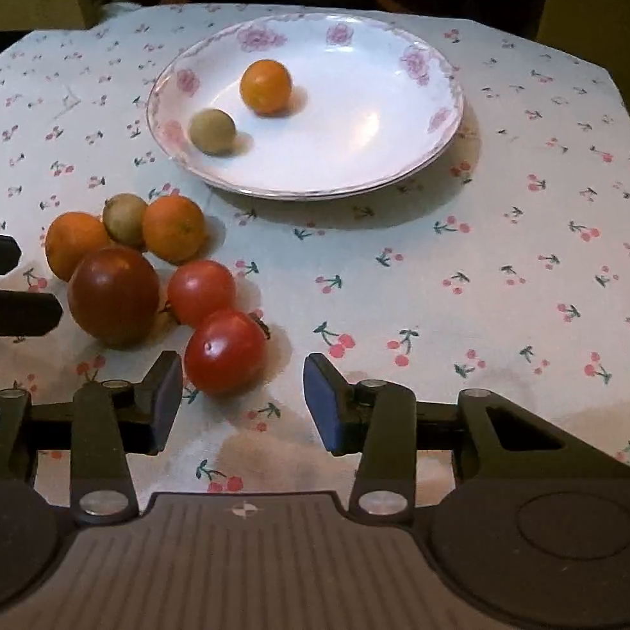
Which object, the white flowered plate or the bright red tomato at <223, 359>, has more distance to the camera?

The white flowered plate

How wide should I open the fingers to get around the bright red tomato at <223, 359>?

Approx. 31 mm

